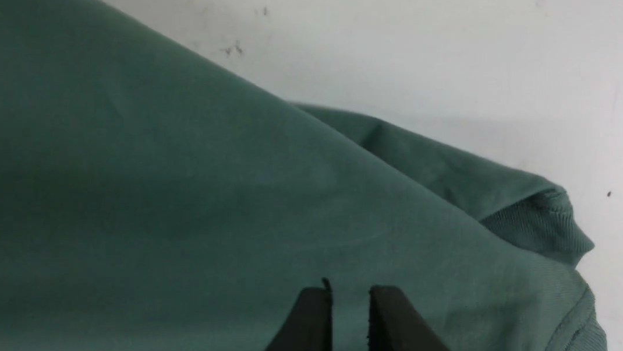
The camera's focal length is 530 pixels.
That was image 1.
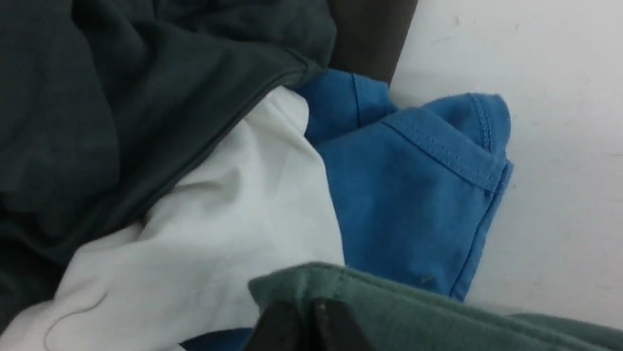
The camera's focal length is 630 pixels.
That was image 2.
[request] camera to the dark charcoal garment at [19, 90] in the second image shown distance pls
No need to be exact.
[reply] 7 inches
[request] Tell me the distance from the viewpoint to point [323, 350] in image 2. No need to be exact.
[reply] 4 inches
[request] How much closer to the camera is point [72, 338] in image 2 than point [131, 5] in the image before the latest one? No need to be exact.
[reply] 2 inches
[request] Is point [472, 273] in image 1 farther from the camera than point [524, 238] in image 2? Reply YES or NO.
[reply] NO
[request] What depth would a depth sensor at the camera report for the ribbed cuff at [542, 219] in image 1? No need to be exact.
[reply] 8 inches
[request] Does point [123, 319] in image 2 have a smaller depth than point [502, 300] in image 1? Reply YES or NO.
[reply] YES
